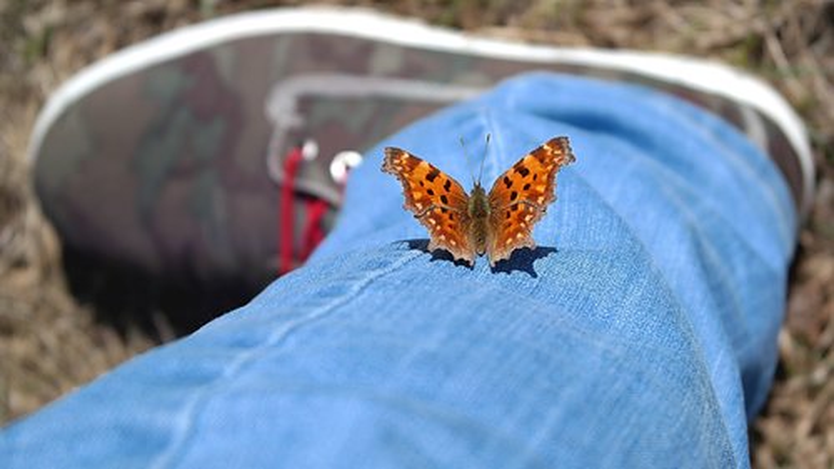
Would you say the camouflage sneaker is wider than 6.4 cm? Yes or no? yes
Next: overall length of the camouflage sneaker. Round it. about 29 cm
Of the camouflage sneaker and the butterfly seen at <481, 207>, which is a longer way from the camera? the camouflage sneaker
